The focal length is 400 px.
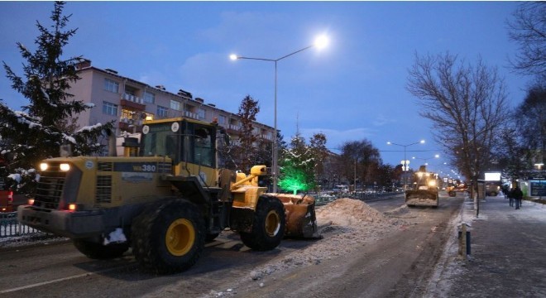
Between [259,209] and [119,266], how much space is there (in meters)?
3.51

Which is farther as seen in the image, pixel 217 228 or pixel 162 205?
pixel 217 228

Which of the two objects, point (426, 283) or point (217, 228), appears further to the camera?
point (217, 228)

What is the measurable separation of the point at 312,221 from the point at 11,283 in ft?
25.9

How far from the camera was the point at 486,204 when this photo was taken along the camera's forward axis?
34312mm

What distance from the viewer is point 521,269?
8.17 metres

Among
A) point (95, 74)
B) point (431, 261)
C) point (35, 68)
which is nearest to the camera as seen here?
point (431, 261)

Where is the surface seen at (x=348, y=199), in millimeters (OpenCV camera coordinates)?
(3472, 2334, 18500)

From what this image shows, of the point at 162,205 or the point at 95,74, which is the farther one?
the point at 95,74

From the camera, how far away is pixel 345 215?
1697 cm

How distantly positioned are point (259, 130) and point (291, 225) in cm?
6598

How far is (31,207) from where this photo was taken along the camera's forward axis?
771 cm

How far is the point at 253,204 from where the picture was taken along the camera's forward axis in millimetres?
10109

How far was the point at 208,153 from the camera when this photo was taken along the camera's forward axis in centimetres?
947

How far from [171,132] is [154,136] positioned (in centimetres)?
58

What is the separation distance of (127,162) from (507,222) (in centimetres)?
1640

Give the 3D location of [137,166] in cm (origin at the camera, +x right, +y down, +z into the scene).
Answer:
(-270, 35, 805)

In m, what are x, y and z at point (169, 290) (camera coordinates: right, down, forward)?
(-1.69, 2.30, 6.55)

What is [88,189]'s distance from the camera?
7.28 m

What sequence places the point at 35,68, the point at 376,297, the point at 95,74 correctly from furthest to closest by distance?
the point at 95,74
the point at 35,68
the point at 376,297

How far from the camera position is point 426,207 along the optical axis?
100 ft

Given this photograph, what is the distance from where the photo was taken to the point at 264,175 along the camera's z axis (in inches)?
429

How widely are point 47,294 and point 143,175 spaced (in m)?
2.67
